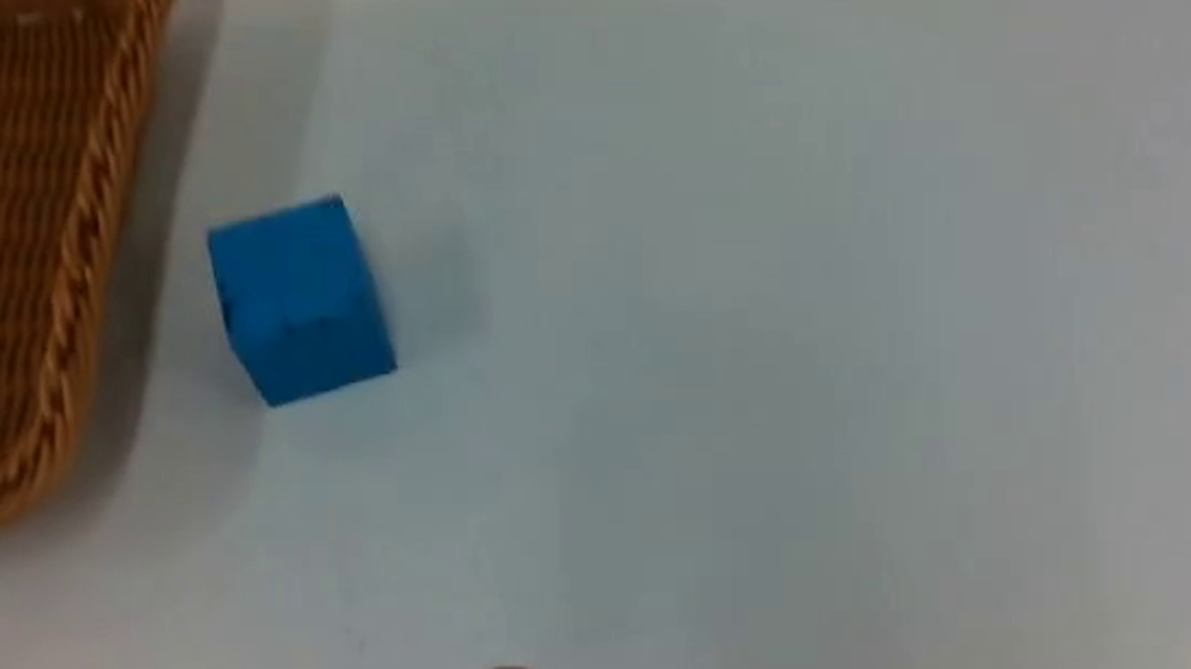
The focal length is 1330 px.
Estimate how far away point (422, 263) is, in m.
0.52
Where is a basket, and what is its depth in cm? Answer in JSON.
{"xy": [20, 210], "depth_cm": 52.5}
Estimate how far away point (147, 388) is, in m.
0.50
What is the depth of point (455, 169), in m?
0.54
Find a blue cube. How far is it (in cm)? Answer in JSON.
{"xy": [300, 300], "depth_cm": 45.4}
